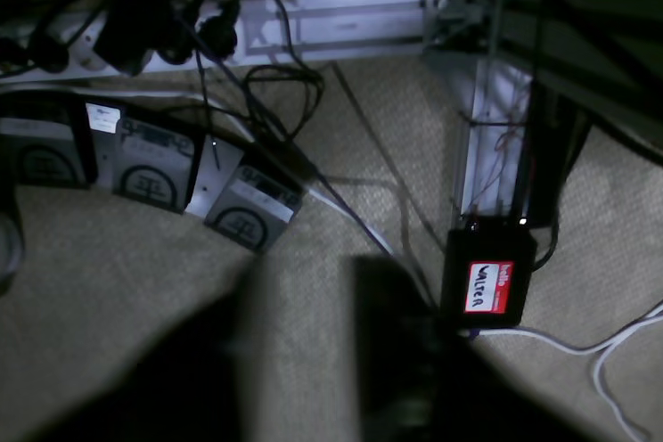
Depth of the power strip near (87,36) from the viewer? 45 cm or so.
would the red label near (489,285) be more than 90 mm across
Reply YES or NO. NO
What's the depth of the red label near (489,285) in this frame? About 60 cm from the camera.
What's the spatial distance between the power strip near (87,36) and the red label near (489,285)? Close to 51 cm.
